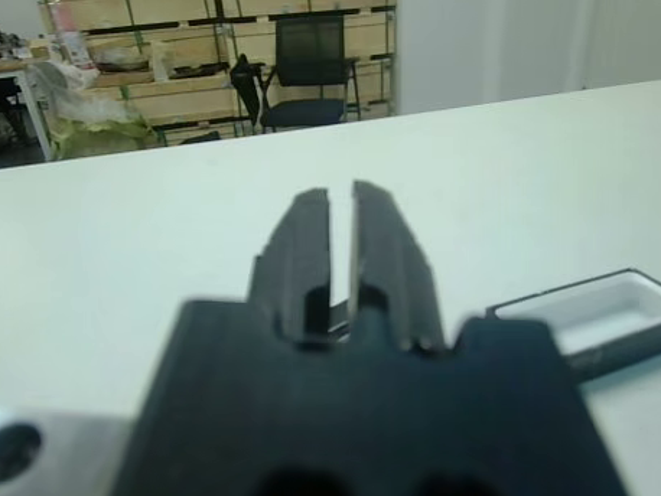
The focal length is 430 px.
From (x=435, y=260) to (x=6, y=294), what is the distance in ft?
1.128

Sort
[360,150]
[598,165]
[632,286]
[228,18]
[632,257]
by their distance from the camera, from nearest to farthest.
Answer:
[632,286] < [632,257] < [598,165] < [360,150] < [228,18]

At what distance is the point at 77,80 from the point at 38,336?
8.570 ft

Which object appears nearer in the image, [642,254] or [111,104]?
[642,254]

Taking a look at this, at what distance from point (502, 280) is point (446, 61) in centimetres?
261.8

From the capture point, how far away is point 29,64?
8.563 ft

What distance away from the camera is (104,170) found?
62.2 cm

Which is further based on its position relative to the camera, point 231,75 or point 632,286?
point 231,75

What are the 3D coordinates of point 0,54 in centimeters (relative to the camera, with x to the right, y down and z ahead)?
(-241.0, -141.9, 305.6)

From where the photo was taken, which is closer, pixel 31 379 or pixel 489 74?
pixel 31 379

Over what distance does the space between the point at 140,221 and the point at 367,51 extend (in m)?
2.591

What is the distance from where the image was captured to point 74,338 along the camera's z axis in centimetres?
29.1

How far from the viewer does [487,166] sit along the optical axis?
0.494m

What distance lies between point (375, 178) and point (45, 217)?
0.380 metres

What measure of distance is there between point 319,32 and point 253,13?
0.496 meters

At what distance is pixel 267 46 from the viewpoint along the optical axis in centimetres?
267.4

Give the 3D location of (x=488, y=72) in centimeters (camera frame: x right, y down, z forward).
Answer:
(99.0, -109.9, 260.7)

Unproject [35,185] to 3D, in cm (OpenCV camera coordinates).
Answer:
(-41.3, -8.8, 59.8)

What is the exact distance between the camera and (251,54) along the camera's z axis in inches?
105.82

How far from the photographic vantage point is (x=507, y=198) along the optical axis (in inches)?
16.40

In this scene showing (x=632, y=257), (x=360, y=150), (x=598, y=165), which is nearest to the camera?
(x=632, y=257)

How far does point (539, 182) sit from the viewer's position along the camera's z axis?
444 mm

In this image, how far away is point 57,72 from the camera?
2.445m
